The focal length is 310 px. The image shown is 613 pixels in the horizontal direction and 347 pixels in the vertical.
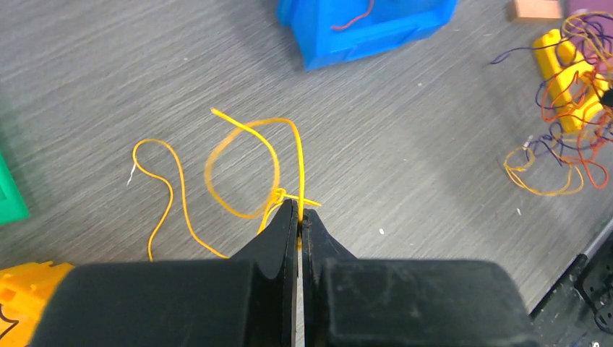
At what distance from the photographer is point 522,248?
0.37 metres

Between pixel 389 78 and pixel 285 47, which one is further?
pixel 389 78

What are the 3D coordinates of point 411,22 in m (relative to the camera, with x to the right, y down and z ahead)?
(0.100, -0.145, 0.296)

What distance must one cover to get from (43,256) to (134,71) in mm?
169

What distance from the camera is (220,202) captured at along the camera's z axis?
28.2cm

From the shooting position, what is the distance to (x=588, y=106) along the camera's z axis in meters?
0.41

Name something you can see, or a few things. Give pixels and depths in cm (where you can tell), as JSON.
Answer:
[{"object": "table", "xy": [108, 72], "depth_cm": 27.0}, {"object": "single yellow wire", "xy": [242, 155]}]

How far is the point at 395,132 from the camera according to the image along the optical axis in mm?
341

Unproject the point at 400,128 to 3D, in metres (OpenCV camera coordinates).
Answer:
(0.104, -0.051, 0.344)

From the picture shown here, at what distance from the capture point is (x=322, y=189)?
310mm

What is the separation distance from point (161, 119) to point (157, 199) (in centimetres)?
7.1

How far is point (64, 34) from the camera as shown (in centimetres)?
26.5

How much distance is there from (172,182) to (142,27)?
0.15 meters

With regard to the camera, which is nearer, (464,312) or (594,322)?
(464,312)

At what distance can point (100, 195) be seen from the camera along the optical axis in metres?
0.26

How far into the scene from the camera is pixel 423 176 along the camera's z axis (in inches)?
13.54

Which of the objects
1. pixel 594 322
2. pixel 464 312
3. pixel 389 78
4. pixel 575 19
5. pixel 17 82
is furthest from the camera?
pixel 575 19

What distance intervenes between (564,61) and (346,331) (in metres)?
0.55
